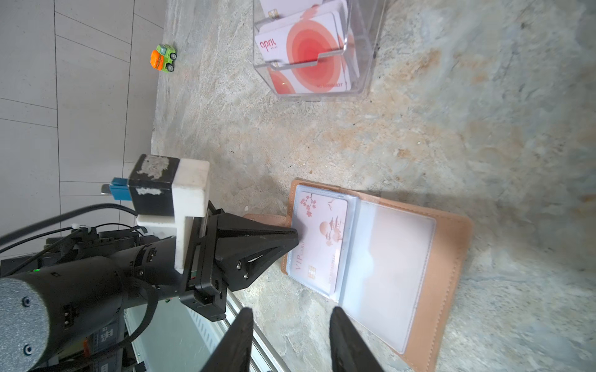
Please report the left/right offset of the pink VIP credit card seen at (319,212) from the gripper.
Maybe 2.9 centimetres to the right.
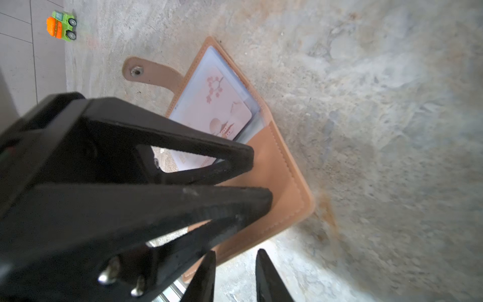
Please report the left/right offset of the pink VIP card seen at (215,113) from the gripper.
Maybe 1.8 centimetres to the left.
